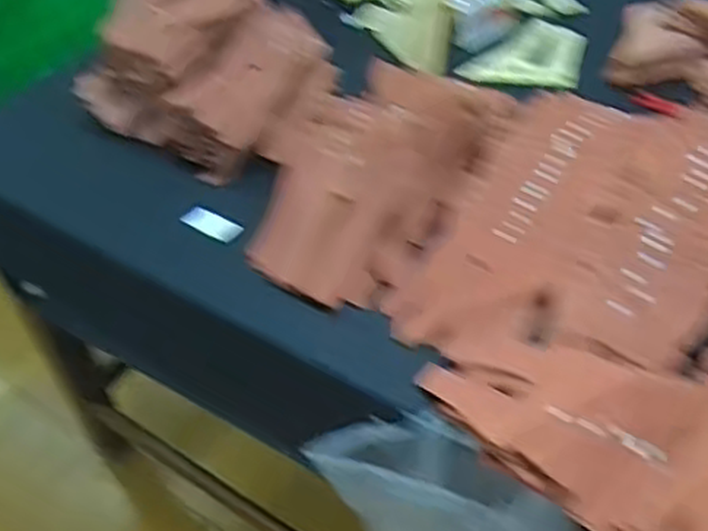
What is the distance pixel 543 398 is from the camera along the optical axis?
73.8 centimetres

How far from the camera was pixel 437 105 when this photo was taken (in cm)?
99.7

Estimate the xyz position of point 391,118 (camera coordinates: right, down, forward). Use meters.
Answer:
(0.045, -0.174, 0.993)

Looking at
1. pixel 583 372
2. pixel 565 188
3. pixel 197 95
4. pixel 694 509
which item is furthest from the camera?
pixel 197 95

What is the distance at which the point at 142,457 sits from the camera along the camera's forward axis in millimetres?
1649

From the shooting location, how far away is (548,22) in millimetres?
1270

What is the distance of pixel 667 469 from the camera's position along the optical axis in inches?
27.27

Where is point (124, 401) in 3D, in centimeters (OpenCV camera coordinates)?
(-42.6, 25.4, 160.3)

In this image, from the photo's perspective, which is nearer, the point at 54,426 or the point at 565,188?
the point at 565,188

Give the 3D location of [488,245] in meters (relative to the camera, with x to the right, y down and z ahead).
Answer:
(0.146, -0.022, 0.908)

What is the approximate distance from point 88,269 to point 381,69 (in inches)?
20.16

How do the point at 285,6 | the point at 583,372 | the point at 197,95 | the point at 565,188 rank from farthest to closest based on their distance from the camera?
the point at 285,6 > the point at 197,95 > the point at 565,188 > the point at 583,372

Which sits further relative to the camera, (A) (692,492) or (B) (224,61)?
(B) (224,61)

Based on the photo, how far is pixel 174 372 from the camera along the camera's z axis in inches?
50.11

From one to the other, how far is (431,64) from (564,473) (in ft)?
2.306

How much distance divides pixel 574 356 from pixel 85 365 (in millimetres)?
1097

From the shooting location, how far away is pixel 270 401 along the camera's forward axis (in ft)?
3.987

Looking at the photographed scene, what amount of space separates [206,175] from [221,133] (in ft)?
0.195

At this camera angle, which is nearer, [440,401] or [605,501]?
[605,501]

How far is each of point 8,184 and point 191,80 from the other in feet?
0.938

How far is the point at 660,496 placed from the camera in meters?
0.679

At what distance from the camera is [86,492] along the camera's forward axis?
168.0 cm

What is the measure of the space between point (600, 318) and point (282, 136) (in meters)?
0.458
